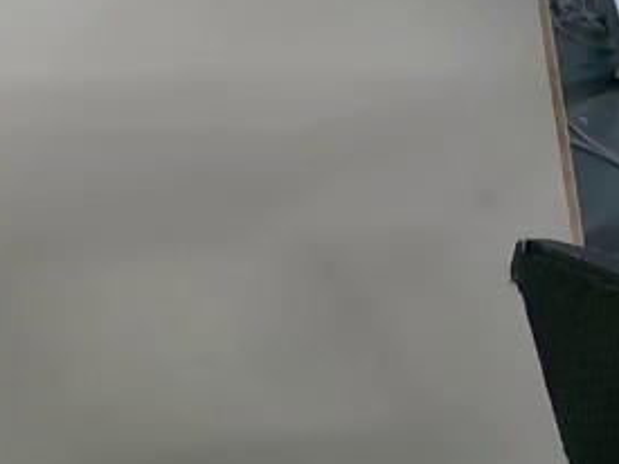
> Let me know the depth of the spot at (350, 413). [cm] Roughly is fine.
13 cm.
> does the spot at (352, 422) exceed 8 cm in distance from the camera
Yes.
> Compute the depth of the spot at (181, 411) in camera coordinates. [cm] Roughly is fine.
12 cm.
